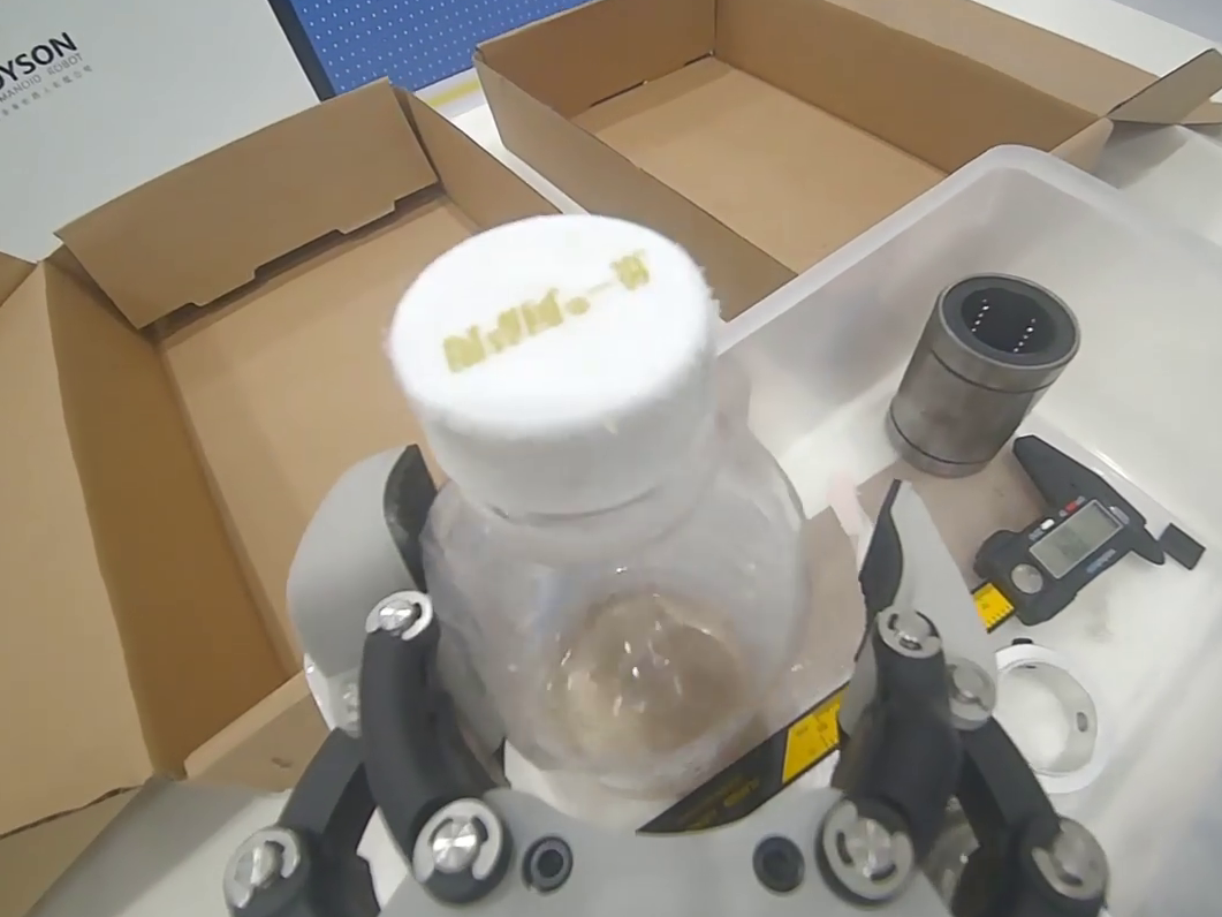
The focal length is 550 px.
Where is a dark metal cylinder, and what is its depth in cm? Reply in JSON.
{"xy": [1014, 325], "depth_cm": 20.9}
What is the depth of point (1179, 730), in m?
0.188
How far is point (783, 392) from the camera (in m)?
0.210
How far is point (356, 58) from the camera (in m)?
1.789
